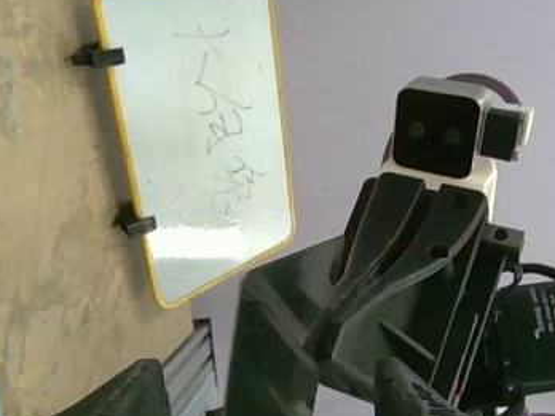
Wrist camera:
> When you look at this photo, can you tell me which of the two, the spot at 64,311 or the spot at 21,362, is positioned farther away from the camera that took it?
the spot at 64,311
> How far off is the spot at 447,37 from the spot at 308,214 in m?
0.264 m
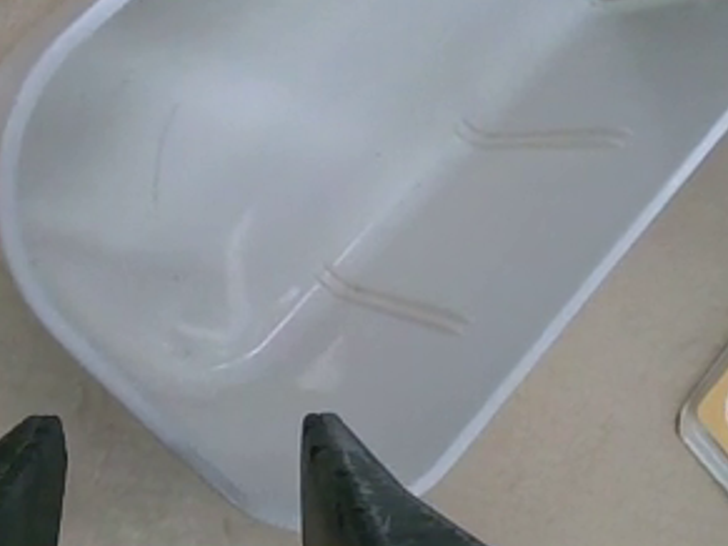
> How far off is the spot at 183,532 from the spot at 326,71 in m?
0.122 m
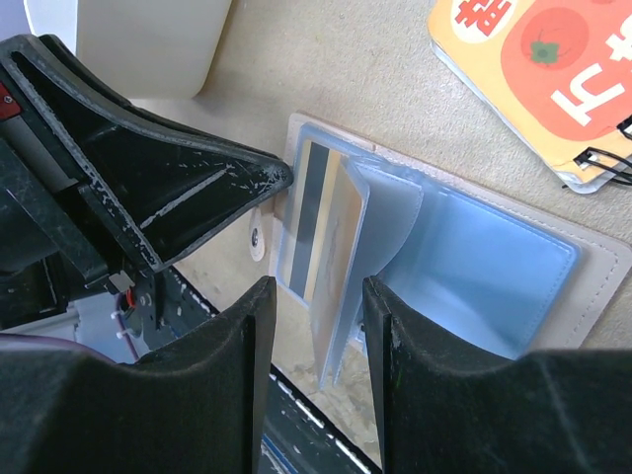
> How far off is the spot at 417,124 from the spot at 261,298 in m?
0.095 m
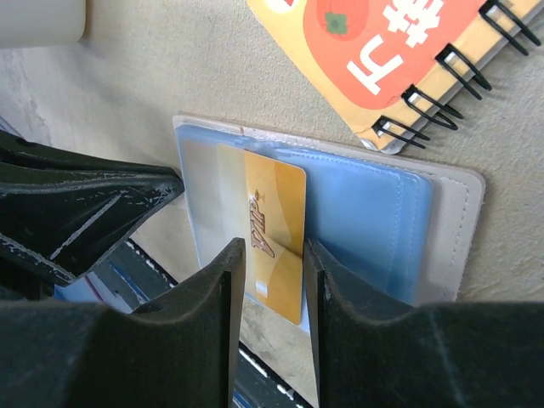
> How far off is the spot at 198,297 from the spot at 2,233 in m?
0.129 m
